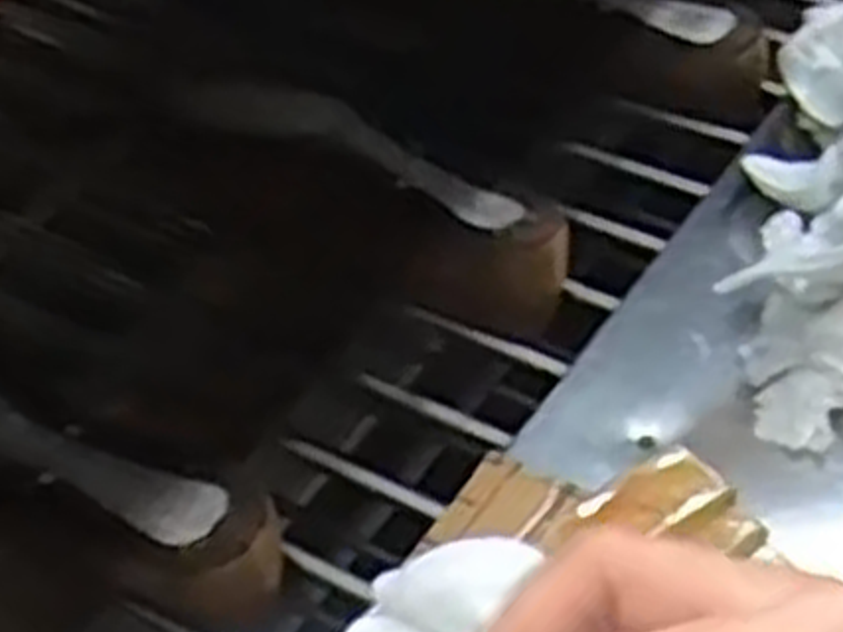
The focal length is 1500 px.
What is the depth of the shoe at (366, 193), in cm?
89.8
